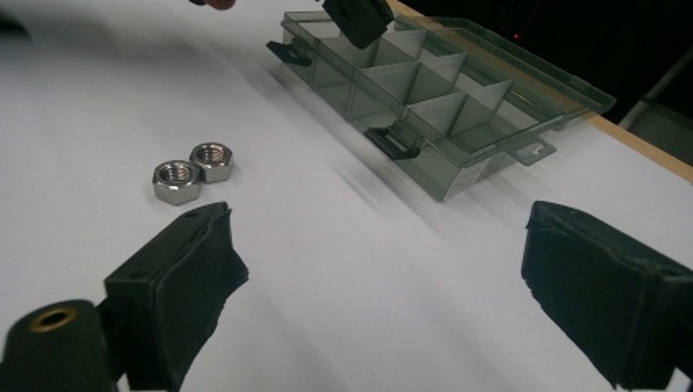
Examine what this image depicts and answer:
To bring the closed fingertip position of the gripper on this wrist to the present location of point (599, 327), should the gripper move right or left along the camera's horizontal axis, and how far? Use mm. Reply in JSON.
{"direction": "right", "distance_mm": 41}

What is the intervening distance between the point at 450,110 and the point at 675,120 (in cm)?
154.2

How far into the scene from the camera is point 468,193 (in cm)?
24.0

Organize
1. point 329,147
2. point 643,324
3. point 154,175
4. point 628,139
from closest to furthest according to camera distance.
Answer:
point 643,324 < point 154,175 < point 329,147 < point 628,139

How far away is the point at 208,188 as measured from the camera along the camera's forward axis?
0.630 feet

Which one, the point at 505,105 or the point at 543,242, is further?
the point at 505,105

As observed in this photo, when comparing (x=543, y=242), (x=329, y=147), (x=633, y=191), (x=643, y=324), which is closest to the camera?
(x=643, y=324)

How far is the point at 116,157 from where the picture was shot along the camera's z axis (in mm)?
193

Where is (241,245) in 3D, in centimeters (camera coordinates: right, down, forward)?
(-5.0, 2.4, 17.1)

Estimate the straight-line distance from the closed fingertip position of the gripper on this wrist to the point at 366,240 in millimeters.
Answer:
81

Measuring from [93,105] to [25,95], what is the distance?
0.036 m

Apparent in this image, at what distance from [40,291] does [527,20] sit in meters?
2.074

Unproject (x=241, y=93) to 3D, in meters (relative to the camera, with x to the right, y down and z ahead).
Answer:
(-0.078, -0.076, 0.265)

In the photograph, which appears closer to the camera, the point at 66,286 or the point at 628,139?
the point at 66,286

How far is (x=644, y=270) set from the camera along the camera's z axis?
0.061 meters

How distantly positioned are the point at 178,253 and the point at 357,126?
206 mm

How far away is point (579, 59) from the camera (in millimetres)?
1482

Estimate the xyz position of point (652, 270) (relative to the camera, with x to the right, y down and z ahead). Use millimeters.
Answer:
(52, 13, 60)

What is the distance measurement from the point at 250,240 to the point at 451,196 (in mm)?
129

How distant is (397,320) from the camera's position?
16.2 centimetres

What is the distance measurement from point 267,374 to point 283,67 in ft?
0.825

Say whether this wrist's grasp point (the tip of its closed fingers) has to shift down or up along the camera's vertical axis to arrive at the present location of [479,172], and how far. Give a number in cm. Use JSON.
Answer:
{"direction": "up", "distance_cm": 2.2}

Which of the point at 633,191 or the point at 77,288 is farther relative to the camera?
the point at 633,191

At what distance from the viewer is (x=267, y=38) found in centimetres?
34.4

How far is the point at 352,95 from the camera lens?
0.250 m

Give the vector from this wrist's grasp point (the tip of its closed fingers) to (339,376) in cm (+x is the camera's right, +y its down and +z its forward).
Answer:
(-1.1, 6.4, 2.6)

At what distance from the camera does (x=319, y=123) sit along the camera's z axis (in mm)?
260
